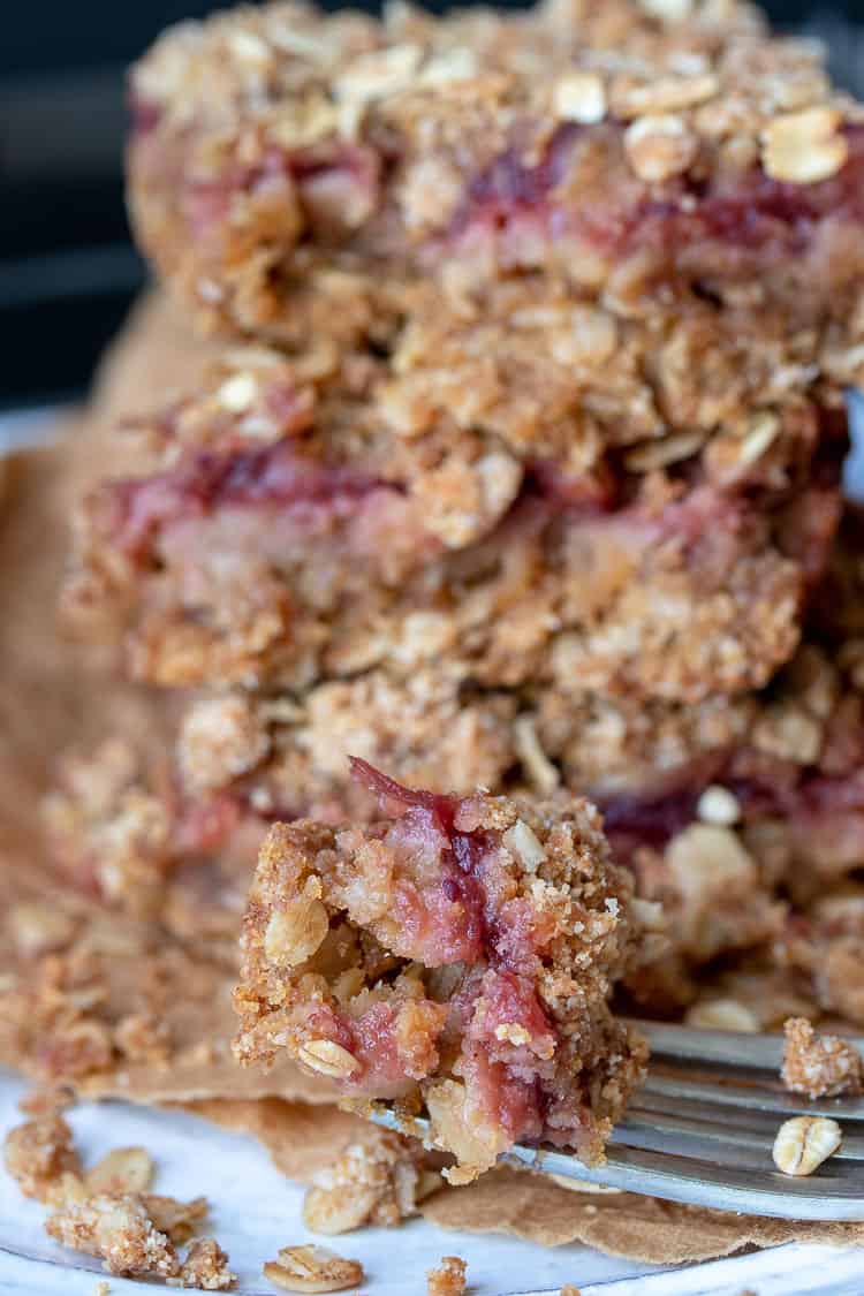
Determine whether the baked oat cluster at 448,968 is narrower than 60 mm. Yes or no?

yes

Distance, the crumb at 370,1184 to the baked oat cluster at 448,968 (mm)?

20

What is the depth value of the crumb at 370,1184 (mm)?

170

